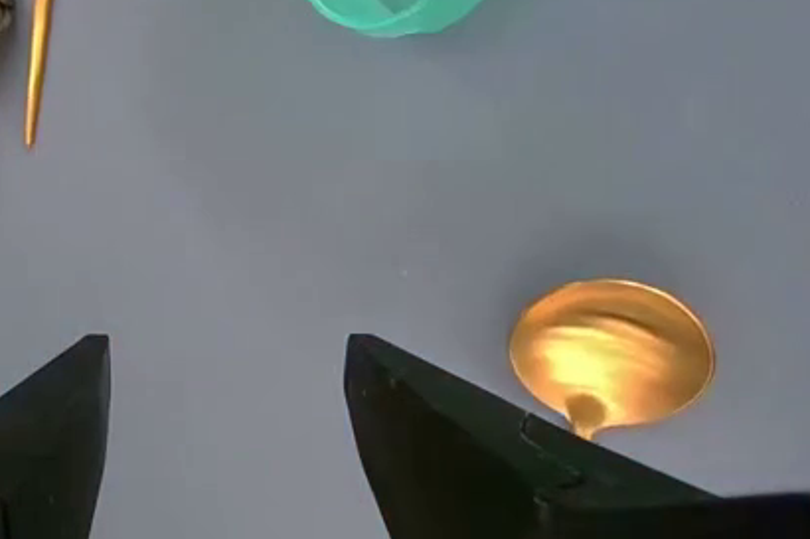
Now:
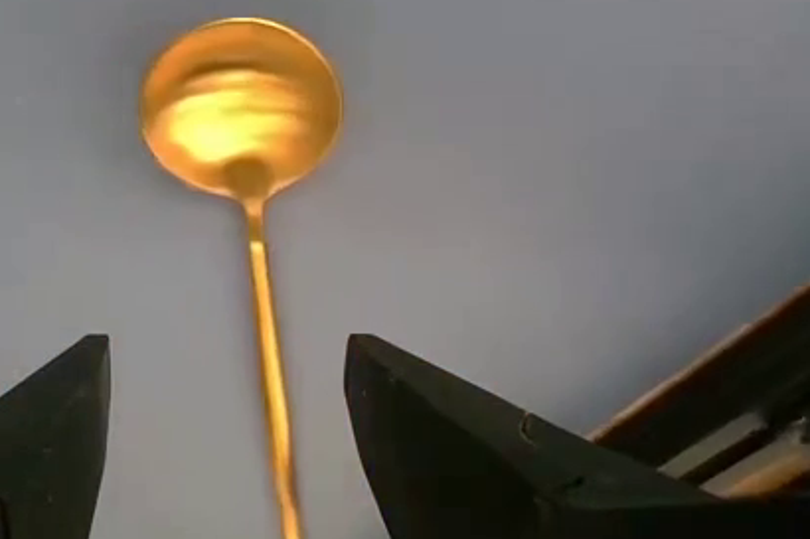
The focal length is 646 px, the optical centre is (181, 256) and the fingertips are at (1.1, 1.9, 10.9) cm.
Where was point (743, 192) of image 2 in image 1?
out of view
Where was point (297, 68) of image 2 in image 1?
[679, 337]
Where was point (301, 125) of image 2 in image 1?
[661, 381]
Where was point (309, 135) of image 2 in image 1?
[665, 391]
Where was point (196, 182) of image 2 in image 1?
[541, 394]
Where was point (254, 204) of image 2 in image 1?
[585, 429]
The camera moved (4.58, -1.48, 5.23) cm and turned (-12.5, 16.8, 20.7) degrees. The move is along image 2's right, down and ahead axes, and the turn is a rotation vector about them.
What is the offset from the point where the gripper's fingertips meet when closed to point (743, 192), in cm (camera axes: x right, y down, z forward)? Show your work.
Match in image 1: out of view, so can't triangulate
Estimated depth ≈ 16.0 cm
Right of the camera ≈ 14.2 cm
Down from the camera ≈ -1.6 cm
Offset = (right, down, depth) - fingertips = (14.2, -1.6, 16.0) - (1.1, 1.9, 10.9) = (13.1, -3.5, 5.1) cm
Between the fingers? no
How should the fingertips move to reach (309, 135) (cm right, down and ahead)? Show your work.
Match in image 1: (665, 391)
Lens distortion: too large to triangulate
Estimated depth ≈ 15.7 cm
Right of the camera = (x - centre x) · depth / focal length = (309 - 181) · 15.7 / 646 = 3.1 cm
Down from the camera = (y - centre y) · depth / focal length = (135 - 256) · 15.7 / 646 = -2.9 cm
Offset = (right, down, depth) - fingertips = (3.1, -2.9, 15.7) - (1.1, 1.9, 10.9) = (2.0, -4.8, 4.8) cm
Between the fingers? no
